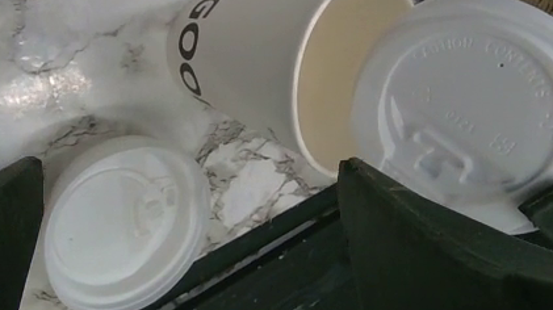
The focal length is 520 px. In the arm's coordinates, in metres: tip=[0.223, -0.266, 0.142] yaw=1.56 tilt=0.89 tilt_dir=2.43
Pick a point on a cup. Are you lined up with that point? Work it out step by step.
Cup: at (271, 55)
Spot straight below the gripper: (33, 96)
Error right in the picture ≈ 0.063 m
Error up in the picture ≈ 0.024 m
Picture right, in the arm's axes = (cos(yaw), sin(yaw)) = (cos(1.56), sin(1.56)) = (0.011, 1.000)
Picture up, in the arm's axes = (-sin(yaw), cos(yaw)) = (-1.000, 0.011)
Move = error right × picture right + error up × picture up = 0.063 × (0.011, 1.000) + 0.024 × (-1.000, 0.011) = (-0.023, 0.063) m
New position = tip + move = (0.223, -0.266) + (-0.023, 0.063) = (0.200, -0.203) m
Distance to move = √((-0.023)² + 0.063²) = 0.067 m
Lined up (within 0.02 m)? 0.067 ≥ 0.02, so no
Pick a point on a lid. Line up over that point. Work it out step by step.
Lid: at (125, 230)
Spot straight below the gripper: (33, 96)
Error right in the picture ≈ 0.035 m
Error up in the picture ≈ -0.074 m
Picture right, in the arm's axes = (cos(yaw), sin(yaw)) = (cos(1.56), sin(1.56)) = (0.011, 1.000)
Picture up, in the arm's axes = (-sin(yaw), cos(yaw)) = (-1.000, 0.011)
Move = error right × picture right + error up × picture up = 0.035 × (0.011, 1.000) + (-0.074) × (-1.000, 0.011) = (0.074, 0.034) m
New position = tip + move = (0.223, -0.266) + (0.074, 0.034) = (0.297, -0.232) m
Distance to move = √(0.074² + 0.034²) = 0.081 m
Lined up already (within 0.02 m)? 0.081 ≥ 0.02, so no
